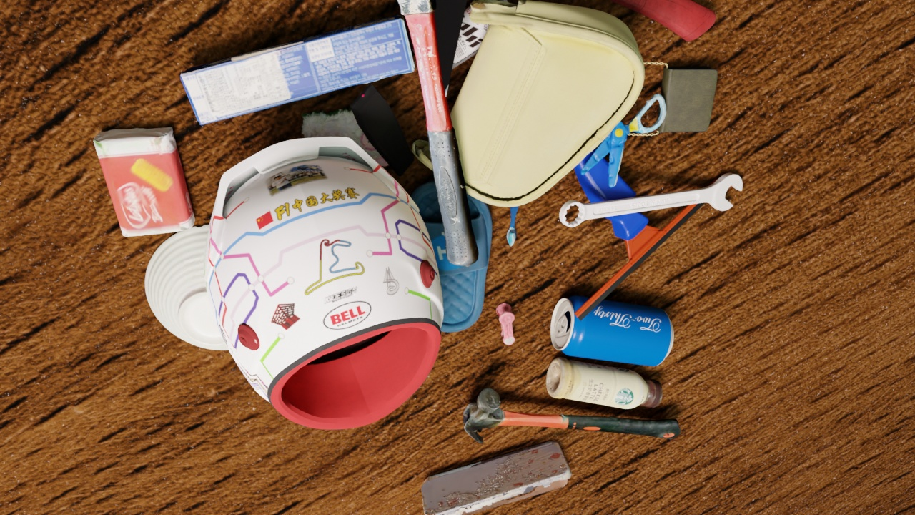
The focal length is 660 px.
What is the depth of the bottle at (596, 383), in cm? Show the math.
Edge pixels: (546, 376), (661, 396)
Actual size parallel to the image plane ≈ 16.5 cm
Size in the image = √((661 - 546)² + (396 - 376)²) = 117 px
Depth = focal length · actual size / size in the image = 660 · 16.5 / 117 = 93.1 cm
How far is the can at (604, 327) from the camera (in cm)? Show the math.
Edge pixels: (551, 323), (674, 340)
Actual size parallel to the image plane ≈ 16.4 cm
Size in the image = √((674 - 551)² + (340 - 323)²) = 124 px
Depth = focal length · actual size / size in the image = 660 · 16.4 / 124 = 87.3 cm
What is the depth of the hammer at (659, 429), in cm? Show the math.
Edge pixels: (463, 426), (676, 420)
Actual size parallel to the image plane ≈ 30.2 cm
Size in the image = √((676 - 463)² + (426 - 420)²) = 213 px
Depth = focal length · actual size / size in the image = 660 · 30.2 / 213 = 93.6 cm
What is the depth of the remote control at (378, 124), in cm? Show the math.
Edge pixels: (361, 95), (407, 168)
Actual size parallel to the image plane ≈ 9.3 cm
Size in the image = √((407 - 361)² + (168 - 95)²) = 86 px
Depth = focal length · actual size / size in the image = 660 · 9.3 / 86 = 71.4 cm
